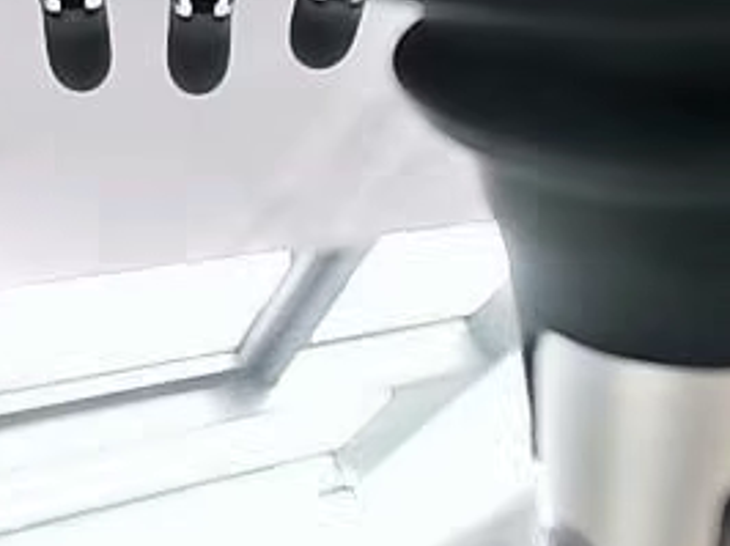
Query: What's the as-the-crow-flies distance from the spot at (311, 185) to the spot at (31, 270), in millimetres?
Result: Roughly 384 millimetres in a straight line.
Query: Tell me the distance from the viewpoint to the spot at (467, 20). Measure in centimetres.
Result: It's 7 centimetres away.
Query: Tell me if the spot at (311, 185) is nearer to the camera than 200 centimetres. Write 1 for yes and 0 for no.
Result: 1
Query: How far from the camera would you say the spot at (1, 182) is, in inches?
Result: Depth: 35 inches.
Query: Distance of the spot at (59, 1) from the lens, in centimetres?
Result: Around 15 centimetres.
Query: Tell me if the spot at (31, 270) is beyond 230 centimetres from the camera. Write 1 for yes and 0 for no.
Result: 0
